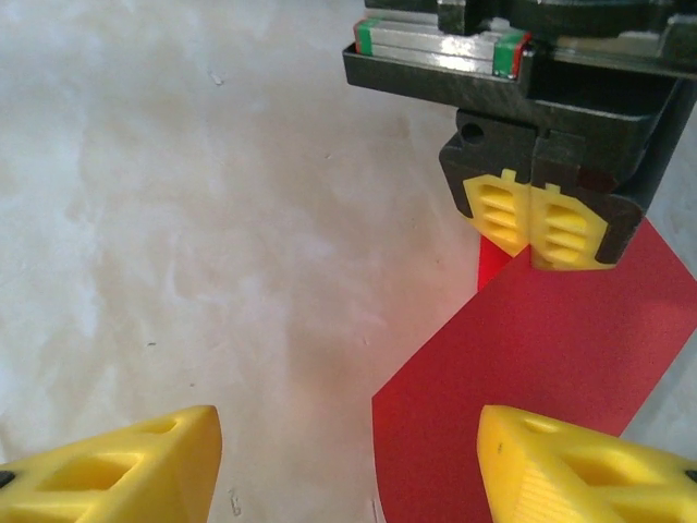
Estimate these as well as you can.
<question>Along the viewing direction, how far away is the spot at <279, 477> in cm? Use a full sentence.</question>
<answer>The picture puts the spot at <279, 477> at a depth of 12.5 centimetres.</answer>
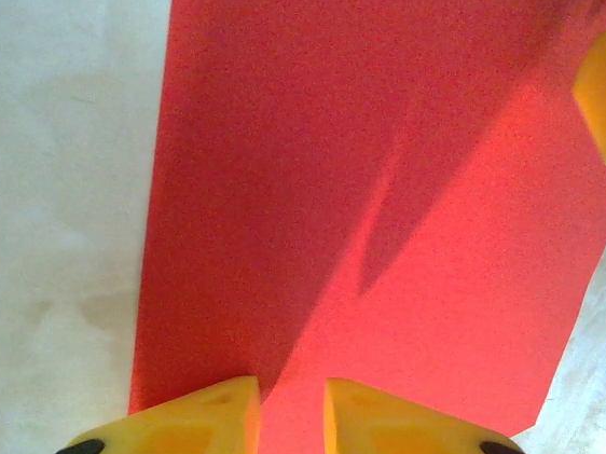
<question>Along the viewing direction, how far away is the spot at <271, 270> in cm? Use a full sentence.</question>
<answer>The picture puts the spot at <271, 270> at a depth of 8.4 centimetres.</answer>
